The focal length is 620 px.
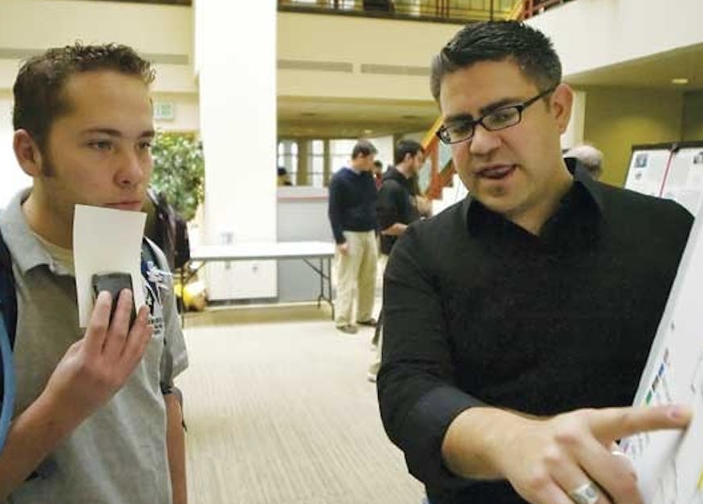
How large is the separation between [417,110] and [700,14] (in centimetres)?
713

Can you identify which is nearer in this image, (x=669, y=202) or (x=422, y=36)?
(x=669, y=202)

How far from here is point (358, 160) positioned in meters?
5.46

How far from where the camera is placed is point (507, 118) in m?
1.01

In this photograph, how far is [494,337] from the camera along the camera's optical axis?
98cm

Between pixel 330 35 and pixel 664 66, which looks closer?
pixel 664 66

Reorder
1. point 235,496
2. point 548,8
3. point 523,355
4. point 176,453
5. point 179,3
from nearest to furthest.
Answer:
point 523,355 < point 176,453 < point 235,496 < point 548,8 < point 179,3

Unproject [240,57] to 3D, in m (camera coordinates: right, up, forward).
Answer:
(-1.19, 2.10, 6.71)

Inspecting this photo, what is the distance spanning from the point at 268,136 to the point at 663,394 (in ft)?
21.6

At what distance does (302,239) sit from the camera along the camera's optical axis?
7.45m

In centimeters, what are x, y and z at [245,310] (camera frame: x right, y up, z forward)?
(-113, -63, 666)

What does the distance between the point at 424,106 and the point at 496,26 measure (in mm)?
10011

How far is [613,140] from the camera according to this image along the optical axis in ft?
24.9

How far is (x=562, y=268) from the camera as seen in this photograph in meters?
0.99

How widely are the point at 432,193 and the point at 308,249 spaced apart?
2.82 metres

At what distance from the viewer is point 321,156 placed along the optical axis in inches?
675

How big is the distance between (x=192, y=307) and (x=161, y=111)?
13.5 feet

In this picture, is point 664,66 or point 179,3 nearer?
point 664,66

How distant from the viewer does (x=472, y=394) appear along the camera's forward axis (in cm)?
100

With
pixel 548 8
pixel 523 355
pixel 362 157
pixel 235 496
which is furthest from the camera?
pixel 548 8

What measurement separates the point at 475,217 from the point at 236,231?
19.3 ft

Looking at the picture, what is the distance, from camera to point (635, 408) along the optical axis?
47 centimetres

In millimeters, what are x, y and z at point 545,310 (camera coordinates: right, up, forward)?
(309, -94, 975)
